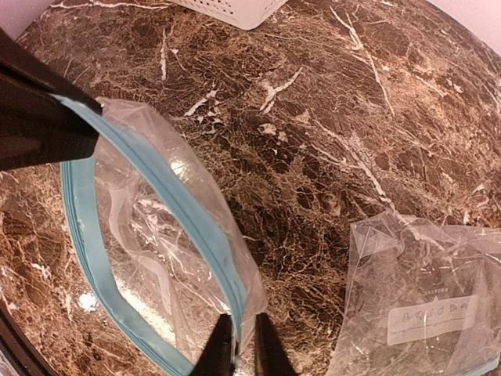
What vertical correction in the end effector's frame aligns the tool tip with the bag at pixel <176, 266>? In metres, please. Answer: down by 0.062m
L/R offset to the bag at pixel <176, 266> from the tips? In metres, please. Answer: left by 0.056m
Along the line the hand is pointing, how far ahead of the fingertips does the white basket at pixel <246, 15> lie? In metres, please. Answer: 0.224m
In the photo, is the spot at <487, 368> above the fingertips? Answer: no
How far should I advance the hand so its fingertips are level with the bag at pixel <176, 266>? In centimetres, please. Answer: 10.0cm
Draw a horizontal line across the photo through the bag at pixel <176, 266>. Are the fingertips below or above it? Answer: below
